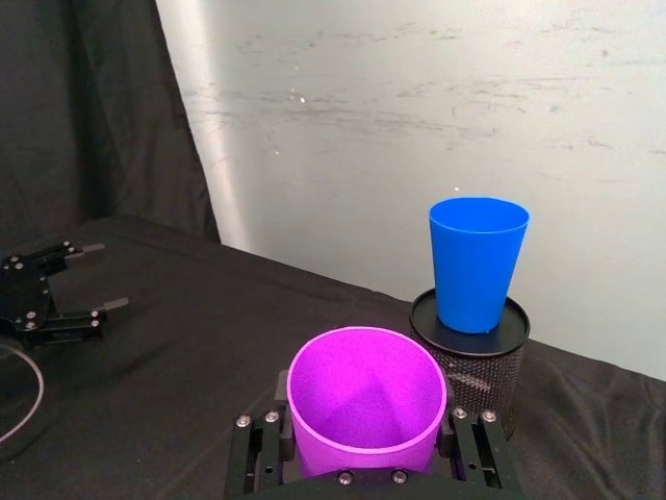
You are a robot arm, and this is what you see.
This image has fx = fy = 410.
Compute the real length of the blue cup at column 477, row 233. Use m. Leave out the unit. 0.095
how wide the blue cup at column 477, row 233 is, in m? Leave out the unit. 0.050
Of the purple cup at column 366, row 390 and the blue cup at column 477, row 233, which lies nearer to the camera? purple cup
